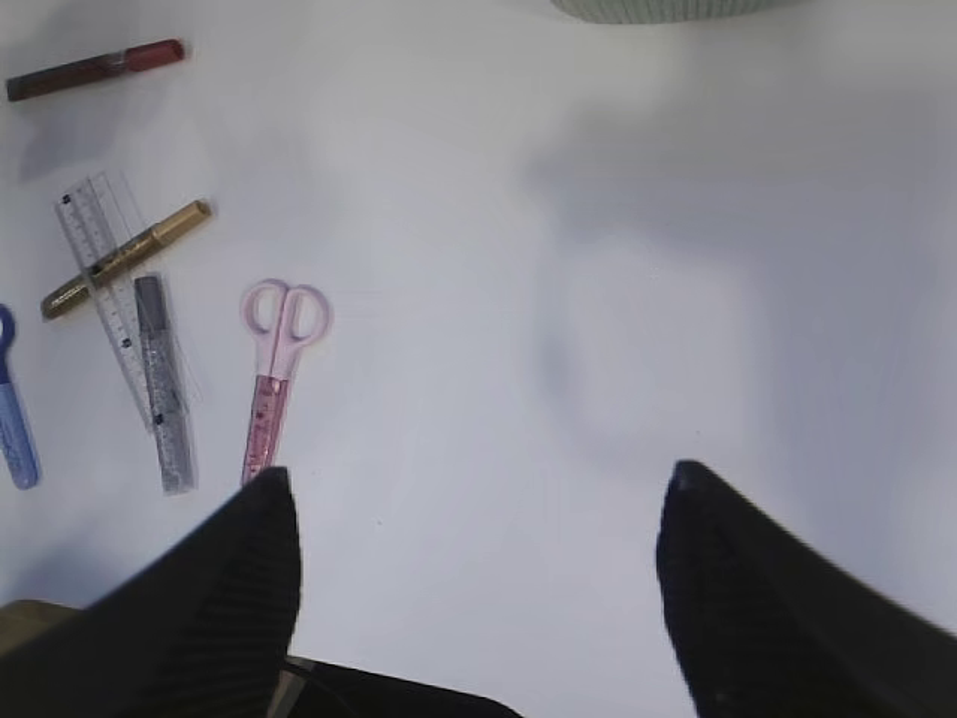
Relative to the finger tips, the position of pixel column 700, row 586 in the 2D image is lower.
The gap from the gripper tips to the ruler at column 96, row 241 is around 42.4 centimeters.
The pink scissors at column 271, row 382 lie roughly 32.7 centimeters from the fingertips.
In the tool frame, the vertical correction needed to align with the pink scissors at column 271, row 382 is 13.0 centimeters down.
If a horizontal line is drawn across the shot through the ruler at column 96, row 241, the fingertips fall below it.
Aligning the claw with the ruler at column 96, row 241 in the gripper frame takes 22.9 centimeters left and 6.7 centimeters down.
